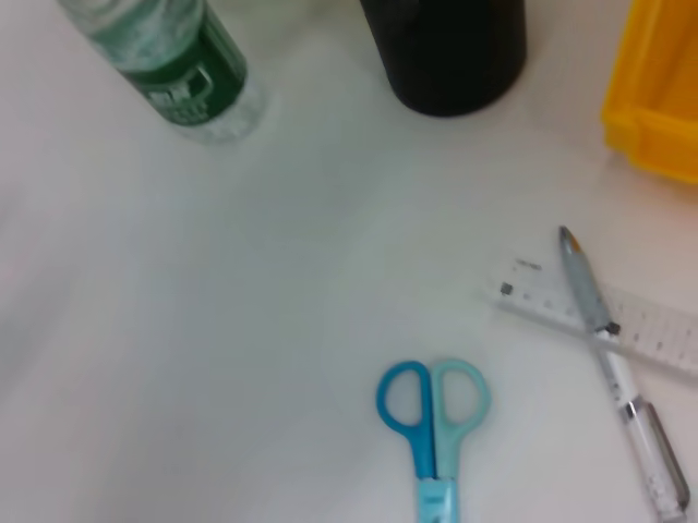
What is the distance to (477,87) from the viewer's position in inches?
13.70

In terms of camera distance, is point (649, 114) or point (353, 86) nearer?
point (649, 114)

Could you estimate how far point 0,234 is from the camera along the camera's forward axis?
16.87 inches

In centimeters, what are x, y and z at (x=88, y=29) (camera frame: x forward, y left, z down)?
(31.1, 12.5, -10.9)

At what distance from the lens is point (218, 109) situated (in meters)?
0.373

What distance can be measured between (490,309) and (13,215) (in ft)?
1.020

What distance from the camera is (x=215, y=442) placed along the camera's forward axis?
339mm

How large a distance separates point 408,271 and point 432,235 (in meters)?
0.023

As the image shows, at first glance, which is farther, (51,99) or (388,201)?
(51,99)

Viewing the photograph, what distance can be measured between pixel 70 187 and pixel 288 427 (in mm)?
220

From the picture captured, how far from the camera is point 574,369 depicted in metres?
0.308

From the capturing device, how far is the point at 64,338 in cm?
38.7

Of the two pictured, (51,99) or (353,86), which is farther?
(51,99)

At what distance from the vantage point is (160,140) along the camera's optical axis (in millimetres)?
420

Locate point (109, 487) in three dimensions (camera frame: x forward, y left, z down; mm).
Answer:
(346, 128, 117)

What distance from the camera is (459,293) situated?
334 mm

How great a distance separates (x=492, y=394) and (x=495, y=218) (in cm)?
9.1
